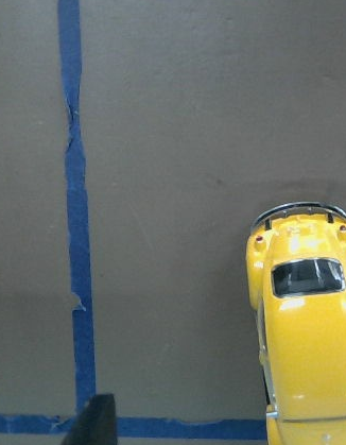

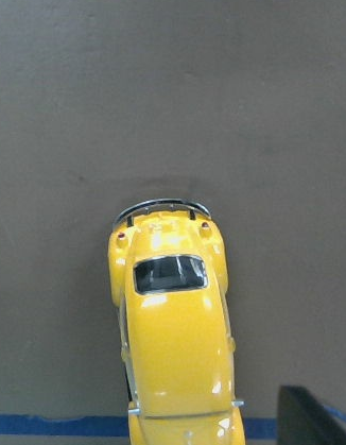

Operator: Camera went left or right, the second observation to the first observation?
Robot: Left.
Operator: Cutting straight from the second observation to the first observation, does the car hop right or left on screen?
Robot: Right.
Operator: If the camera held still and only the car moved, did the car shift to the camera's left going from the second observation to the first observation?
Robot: No.
